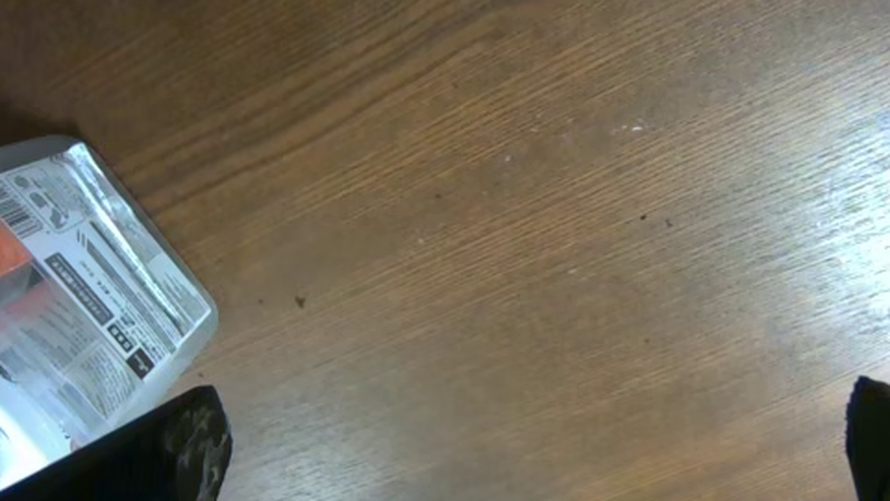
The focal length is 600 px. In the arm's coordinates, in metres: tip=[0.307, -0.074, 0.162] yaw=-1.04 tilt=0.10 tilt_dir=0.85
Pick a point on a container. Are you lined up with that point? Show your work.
Container: at (73, 315)
Where the gripper would land: (529, 149)
Error right in the picture ≈ -0.162 m
Error up in the picture ≈ -0.044 m
Picture right, in the arm's axes = (cos(yaw), sin(yaw)) = (cos(-1.04), sin(-1.04)) = (0.506, -0.862)
Picture up, in the arm's axes = (-sin(yaw), cos(yaw)) = (0.862, 0.506)
Move = error right × picture right + error up × picture up = -0.162 × (0.506, -0.862) + (-0.044) × (0.862, 0.506) = (-0.120, 0.117) m
Target = tip + move = (0.307, -0.074) + (-0.120, 0.117) = (0.187, 0.043) m
Distance to move = √((-0.120)² + 0.117²) = 0.168 m
Lined up (within 0.02 m)? 0.168 ≥ 0.02, so no
